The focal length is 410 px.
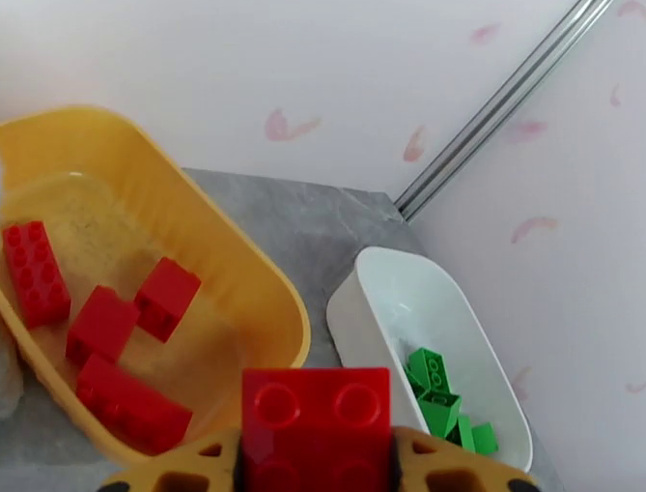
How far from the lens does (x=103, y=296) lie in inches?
8.10

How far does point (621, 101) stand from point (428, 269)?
0.394m

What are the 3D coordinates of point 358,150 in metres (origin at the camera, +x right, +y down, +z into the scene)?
(0.045, -0.120, 0.503)

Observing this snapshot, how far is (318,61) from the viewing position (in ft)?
1.160

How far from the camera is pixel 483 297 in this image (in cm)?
59.2

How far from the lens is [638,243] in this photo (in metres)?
0.426

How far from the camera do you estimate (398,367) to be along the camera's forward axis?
274mm

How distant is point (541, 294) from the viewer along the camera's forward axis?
52.9cm

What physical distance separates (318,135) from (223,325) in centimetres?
24.9

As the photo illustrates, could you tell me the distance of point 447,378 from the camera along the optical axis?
36.8cm

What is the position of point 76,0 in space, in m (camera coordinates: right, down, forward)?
(-0.166, -0.165, 0.192)

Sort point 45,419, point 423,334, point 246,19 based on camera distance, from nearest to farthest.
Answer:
point 45,419 < point 246,19 < point 423,334

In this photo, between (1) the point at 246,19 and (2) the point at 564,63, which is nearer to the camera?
(1) the point at 246,19

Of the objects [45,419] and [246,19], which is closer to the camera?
[45,419]

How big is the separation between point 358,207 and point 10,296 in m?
0.438

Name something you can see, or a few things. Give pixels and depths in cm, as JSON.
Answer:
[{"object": "yellow tray", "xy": [255, 262], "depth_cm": 26.7}, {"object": "red brick", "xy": [318, 421], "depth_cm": 7.8}, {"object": "white tray", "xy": [361, 301], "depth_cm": 31.2}, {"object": "red bricks", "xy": [38, 273], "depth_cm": 19.7}]

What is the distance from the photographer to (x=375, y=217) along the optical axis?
55.7 cm

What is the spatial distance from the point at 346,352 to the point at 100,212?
22.7 cm
